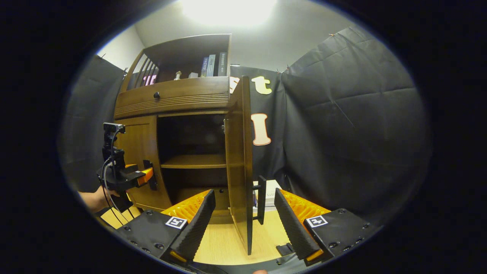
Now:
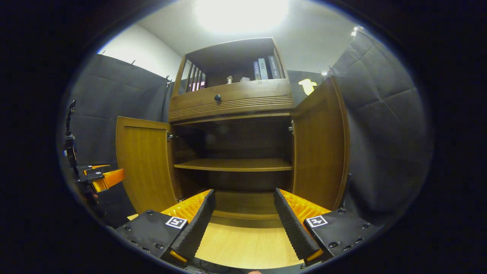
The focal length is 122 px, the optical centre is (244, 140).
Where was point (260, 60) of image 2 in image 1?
[211, 56]
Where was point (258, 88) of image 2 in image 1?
[197, 85]
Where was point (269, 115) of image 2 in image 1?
[203, 113]
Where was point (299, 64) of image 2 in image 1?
[258, 61]
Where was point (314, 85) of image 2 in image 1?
[266, 83]
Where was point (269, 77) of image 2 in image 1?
[214, 73]
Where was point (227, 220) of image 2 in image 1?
hidden
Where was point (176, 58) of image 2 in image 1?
[140, 49]
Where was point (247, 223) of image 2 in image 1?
hidden
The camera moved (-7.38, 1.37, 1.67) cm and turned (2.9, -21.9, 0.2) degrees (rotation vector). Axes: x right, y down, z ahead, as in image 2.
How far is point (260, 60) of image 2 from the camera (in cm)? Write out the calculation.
In image 1: (211, 56)
Lens distortion: too large to triangulate
Depth by eye ≈ 60.4 cm
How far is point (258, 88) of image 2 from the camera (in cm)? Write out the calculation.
In image 1: (197, 85)
Lens distortion: too large to triangulate
Depth by eye ≈ 44.0 cm
